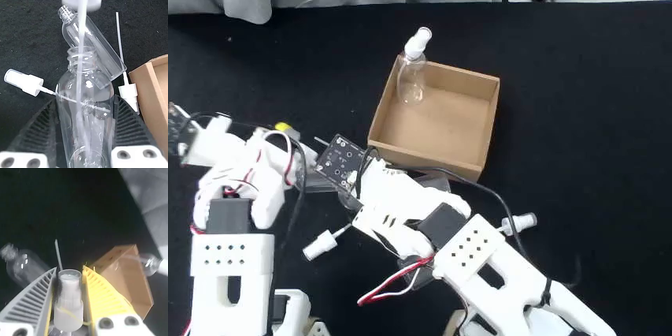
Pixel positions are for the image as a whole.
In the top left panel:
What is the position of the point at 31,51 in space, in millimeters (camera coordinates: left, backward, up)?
(70, -213, 43)

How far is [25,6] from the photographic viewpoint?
0.731 ft

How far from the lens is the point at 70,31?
0.635 ft

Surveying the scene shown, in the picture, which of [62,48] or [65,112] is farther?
[62,48]

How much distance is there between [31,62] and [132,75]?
0.439 feet

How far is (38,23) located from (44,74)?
0.07 m

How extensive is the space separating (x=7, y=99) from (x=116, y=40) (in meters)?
0.17

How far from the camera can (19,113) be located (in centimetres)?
19.9

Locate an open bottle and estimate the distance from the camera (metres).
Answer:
[83, 136], 0.119 metres

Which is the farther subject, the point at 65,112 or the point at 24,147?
the point at 65,112

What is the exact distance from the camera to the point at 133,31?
236mm

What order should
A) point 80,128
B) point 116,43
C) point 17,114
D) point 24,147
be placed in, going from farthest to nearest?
1. point 116,43
2. point 17,114
3. point 80,128
4. point 24,147

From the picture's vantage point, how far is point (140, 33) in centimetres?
23.7

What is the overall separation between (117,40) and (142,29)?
45 mm

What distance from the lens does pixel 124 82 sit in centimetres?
21.0

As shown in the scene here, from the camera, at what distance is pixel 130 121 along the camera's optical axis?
0.10 metres

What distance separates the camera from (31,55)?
0.697ft

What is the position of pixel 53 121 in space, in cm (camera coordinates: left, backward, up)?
(2.0, -10.8, -2.5)
